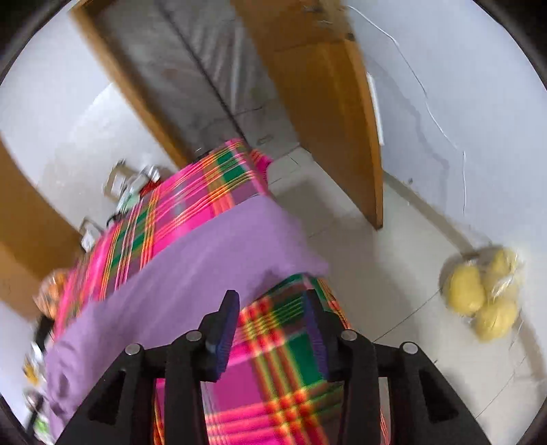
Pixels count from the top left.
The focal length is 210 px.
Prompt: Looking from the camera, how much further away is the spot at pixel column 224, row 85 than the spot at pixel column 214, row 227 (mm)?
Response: Along the optical axis, the spot at pixel column 224, row 85 lies beyond the spot at pixel column 214, row 227 by 896 mm.

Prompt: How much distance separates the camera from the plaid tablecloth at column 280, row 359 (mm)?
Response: The camera depth at the plaid tablecloth at column 280, row 359 is 124 mm.

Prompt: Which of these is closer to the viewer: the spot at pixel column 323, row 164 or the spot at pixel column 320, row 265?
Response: Comparing how far the spot at pixel column 323, row 164 and the spot at pixel column 320, row 265 are from the camera, the nearer is the spot at pixel column 320, row 265.

